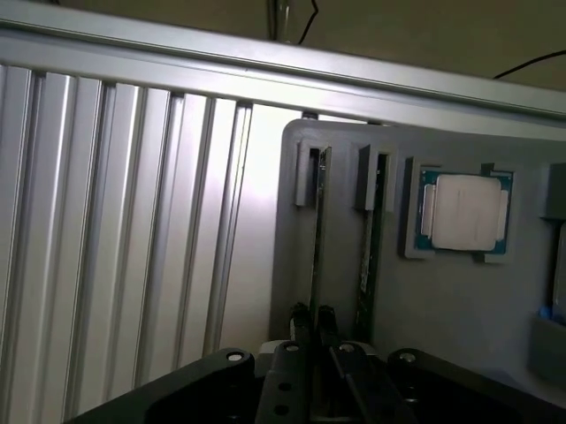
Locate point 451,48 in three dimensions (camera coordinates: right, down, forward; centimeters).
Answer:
(49.6, -49.3, 101.1)

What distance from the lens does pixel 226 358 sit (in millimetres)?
99

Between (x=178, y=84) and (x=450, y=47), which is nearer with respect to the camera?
(x=178, y=84)

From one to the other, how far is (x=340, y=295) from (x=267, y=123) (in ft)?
0.362

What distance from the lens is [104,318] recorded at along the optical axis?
206 mm

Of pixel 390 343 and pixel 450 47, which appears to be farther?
pixel 450 47

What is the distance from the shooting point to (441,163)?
0.645 ft

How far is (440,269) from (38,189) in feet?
0.791

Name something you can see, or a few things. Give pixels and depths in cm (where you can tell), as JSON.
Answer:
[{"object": "square silver processor chip", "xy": [464, 213], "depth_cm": 19.3}, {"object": "holder", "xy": [292, 291], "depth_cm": 20.4}, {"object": "ram", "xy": [317, 230]}]

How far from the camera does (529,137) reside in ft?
0.695

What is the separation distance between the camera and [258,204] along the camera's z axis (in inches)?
8.14

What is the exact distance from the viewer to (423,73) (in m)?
0.207

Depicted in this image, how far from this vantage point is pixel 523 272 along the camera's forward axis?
209mm

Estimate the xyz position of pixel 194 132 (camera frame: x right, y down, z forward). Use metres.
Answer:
(-0.052, -0.049, 0.204)

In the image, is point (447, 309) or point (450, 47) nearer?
point (447, 309)

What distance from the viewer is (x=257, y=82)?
203 millimetres

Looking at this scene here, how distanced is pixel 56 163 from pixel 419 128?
0.213m

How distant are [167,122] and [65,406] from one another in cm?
18.2
